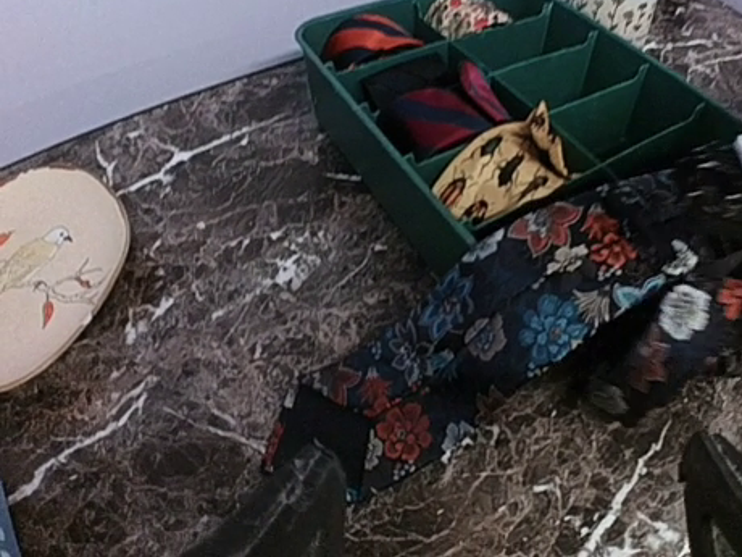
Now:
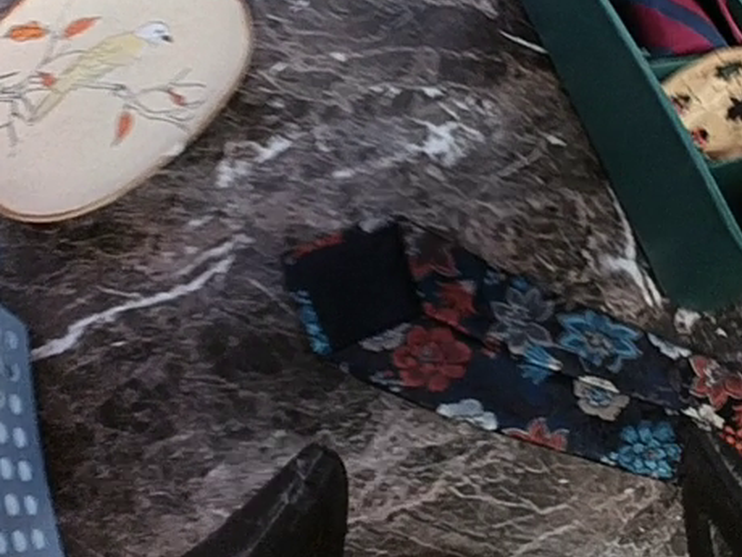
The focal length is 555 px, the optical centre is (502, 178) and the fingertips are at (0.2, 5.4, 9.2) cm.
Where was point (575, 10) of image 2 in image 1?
[361, 140]
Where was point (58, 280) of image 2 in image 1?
[19, 439]
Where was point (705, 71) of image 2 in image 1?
[472, 153]
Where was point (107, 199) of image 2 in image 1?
[44, 365]
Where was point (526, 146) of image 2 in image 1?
[356, 257]
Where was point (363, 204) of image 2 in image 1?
[236, 333]
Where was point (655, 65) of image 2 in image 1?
[426, 163]
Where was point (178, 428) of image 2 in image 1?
[128, 531]
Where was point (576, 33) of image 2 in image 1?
[368, 157]
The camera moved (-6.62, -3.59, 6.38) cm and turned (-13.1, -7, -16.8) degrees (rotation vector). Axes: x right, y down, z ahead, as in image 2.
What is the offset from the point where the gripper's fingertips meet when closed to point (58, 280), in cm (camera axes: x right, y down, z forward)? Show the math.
Same point in image 1: (19, 439)
Lens distortion: too large to triangulate
Depth ≈ 21.2 cm
Right of the camera ≈ -22.2 cm
Down from the camera ≈ 5.1 cm
Offset = (right, down, depth) − fingertips = (-22.2, 5.1, 21.2) − (0.2, 5.4, 9.2) = (-22.4, -0.3, 12.0) cm
Is that point where the fingertips would close? no
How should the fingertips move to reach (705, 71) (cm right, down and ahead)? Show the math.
Same point in image 1: (472, 153)
Lens distortion: too large to triangulate
Depth ≈ 27.2 cm
Right of the camera ≈ 10.6 cm
Down from the camera ≈ -5.5 cm
Offset = (right, down, depth) − fingertips = (10.6, -5.5, 27.2) − (0.2, 5.4, 9.2) = (10.4, -10.9, 18.0) cm
Is that point where the fingertips would close? no
